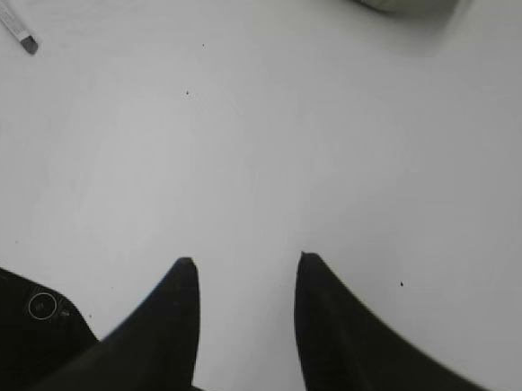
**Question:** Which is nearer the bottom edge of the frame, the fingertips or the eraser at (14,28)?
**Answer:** the fingertips

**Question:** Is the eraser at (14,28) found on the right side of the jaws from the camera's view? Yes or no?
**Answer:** no

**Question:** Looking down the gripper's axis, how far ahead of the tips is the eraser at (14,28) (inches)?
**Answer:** 10.9in

